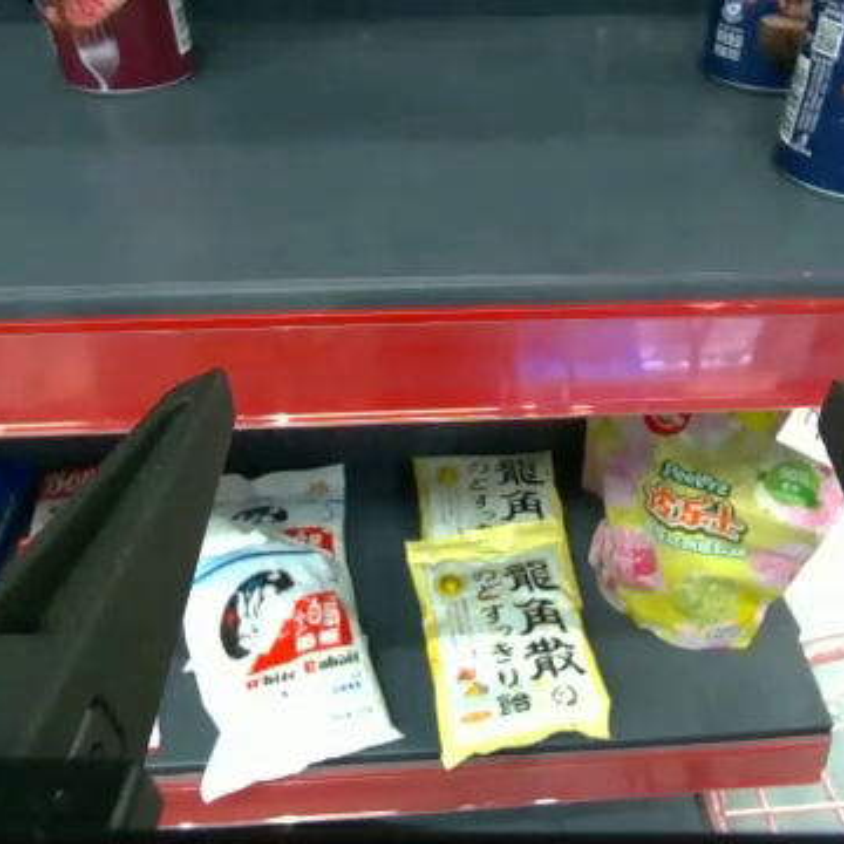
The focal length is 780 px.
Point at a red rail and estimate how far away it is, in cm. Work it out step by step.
Pixel: (430, 364)
Endpoints: (471, 311), (475, 417)
Apparent size = √((475 − 471)² + (417 − 311)²) = 106 px
Actual size ≈ 3.6 cm
Distance = focal length × actual size ÷ apparent size = 780 × 3.6 ÷ 106 = 26.5 cm
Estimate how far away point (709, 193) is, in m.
0.310
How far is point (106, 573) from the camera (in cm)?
8.8
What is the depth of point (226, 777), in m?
0.501
